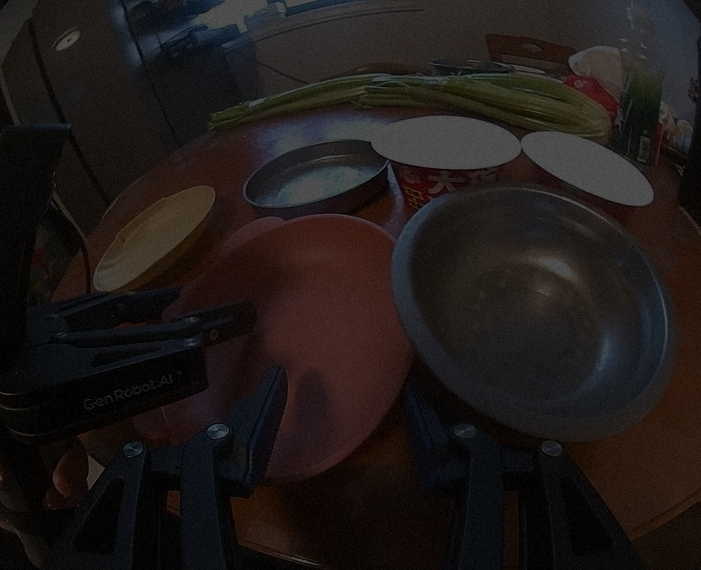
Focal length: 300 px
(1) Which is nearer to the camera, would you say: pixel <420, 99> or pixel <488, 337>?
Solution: pixel <488, 337>
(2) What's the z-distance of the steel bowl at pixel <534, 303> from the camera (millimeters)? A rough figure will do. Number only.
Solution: 145
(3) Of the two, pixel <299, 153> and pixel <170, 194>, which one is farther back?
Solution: pixel <170, 194>
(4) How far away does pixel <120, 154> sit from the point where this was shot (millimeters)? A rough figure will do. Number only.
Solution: 777
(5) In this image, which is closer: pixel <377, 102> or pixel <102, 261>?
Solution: pixel <102, 261>
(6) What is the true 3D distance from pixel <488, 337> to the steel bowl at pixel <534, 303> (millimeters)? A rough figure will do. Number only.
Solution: 38
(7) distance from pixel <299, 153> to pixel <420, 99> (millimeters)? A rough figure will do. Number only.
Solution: 238
